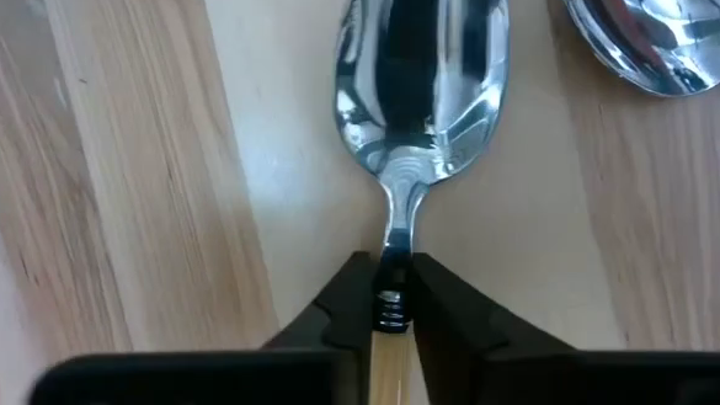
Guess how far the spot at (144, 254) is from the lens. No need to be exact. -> around 10 cm
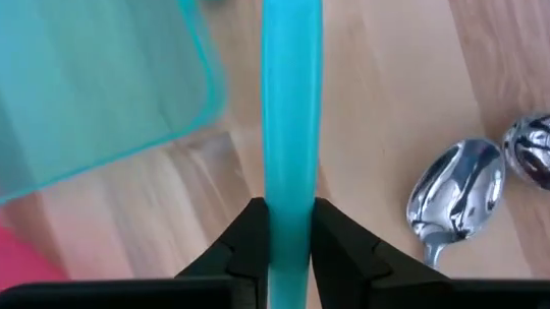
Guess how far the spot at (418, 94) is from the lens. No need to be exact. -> around 18 cm
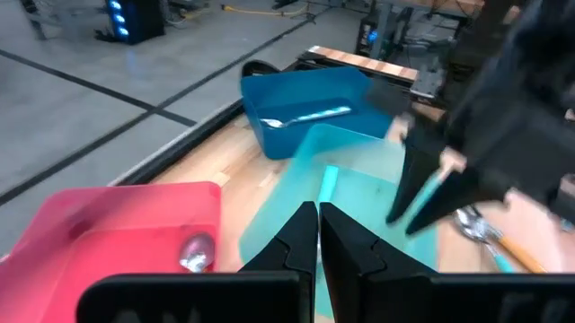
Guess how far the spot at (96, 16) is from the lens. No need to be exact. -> around 296 cm
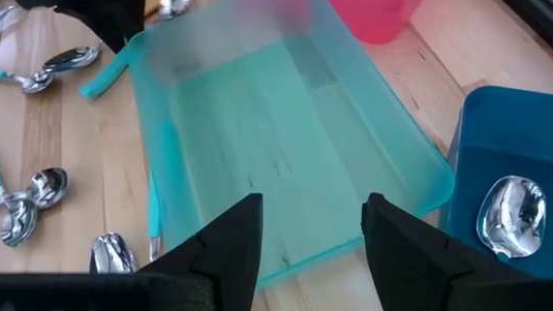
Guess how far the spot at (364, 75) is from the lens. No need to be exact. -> around 27 cm
